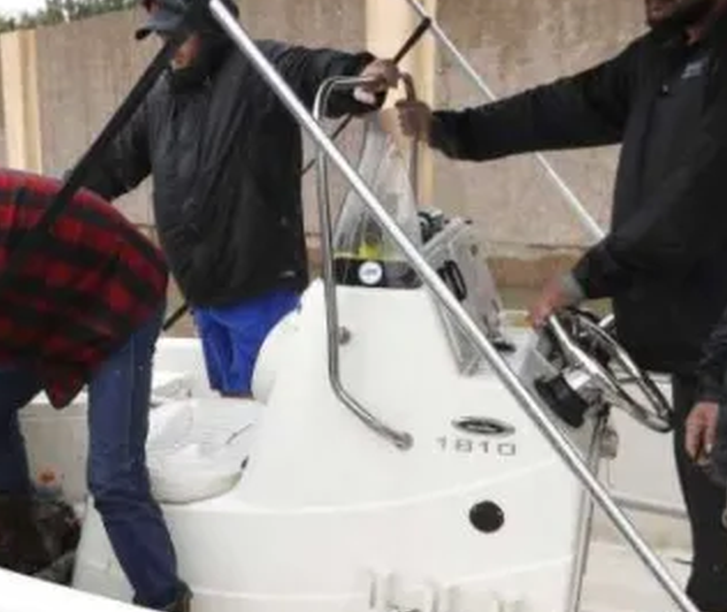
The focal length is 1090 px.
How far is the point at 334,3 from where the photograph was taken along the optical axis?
907 centimetres

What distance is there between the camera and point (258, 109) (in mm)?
3247

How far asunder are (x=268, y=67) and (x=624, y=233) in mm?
832

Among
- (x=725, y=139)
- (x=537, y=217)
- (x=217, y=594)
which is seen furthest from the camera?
(x=537, y=217)

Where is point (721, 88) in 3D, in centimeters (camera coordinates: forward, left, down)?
(235, -71, -43)

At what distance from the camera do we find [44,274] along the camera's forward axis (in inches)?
107

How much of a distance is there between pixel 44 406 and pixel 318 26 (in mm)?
6389

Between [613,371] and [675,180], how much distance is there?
49 cm

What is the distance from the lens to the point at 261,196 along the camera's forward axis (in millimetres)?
3312

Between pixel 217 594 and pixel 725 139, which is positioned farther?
pixel 217 594

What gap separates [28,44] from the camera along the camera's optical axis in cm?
1244

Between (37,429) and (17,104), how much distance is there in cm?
1015

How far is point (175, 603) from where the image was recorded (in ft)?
8.81

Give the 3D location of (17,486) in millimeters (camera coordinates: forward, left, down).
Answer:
(3147, 1038, 539)

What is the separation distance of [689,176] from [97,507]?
155 cm

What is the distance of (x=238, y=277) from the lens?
3363mm

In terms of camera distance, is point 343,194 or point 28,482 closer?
point 343,194

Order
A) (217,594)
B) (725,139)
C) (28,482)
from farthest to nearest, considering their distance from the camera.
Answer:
(28,482)
(217,594)
(725,139)

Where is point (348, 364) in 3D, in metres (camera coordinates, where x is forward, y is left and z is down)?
(2.46, 0.04, 0.13)

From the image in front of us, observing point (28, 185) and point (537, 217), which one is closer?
point (28, 185)

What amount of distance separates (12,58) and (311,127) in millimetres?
11646

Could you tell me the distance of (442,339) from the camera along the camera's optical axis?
2.38 meters

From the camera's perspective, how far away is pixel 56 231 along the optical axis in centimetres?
272
